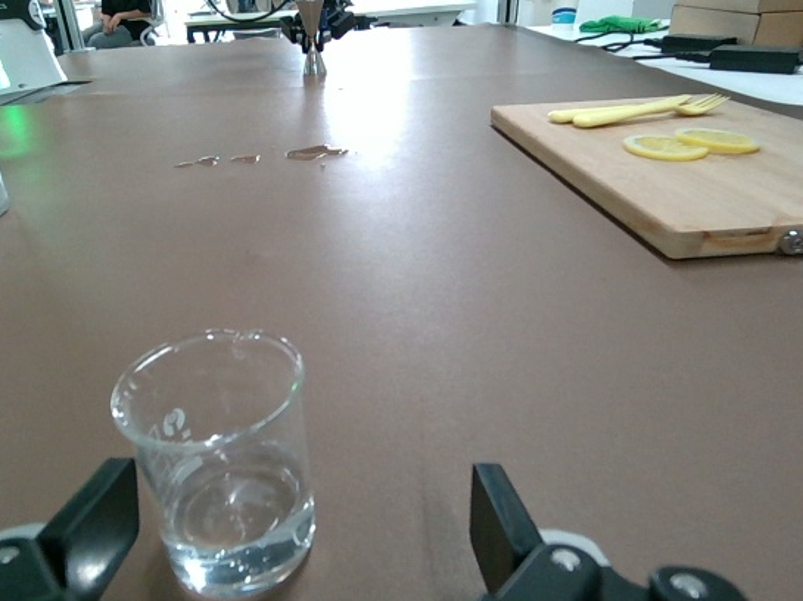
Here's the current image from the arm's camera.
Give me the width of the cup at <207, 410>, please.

4.6 centimetres

